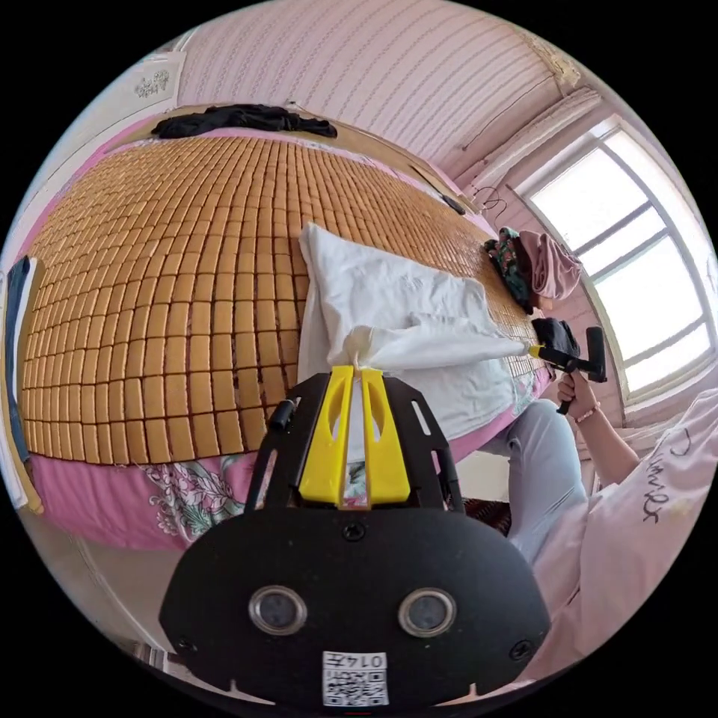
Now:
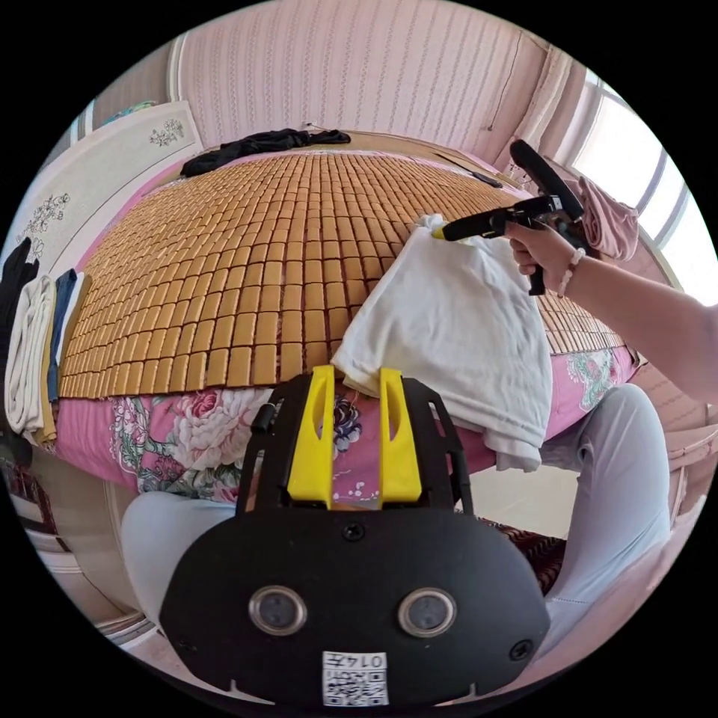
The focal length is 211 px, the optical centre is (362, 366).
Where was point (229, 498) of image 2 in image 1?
hidden
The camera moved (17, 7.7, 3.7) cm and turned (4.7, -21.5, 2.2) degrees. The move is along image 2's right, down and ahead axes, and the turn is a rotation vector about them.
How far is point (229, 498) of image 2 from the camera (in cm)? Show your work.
Same point in image 1: hidden, so can't triangulate
Depth by eye ~ 15.6 cm
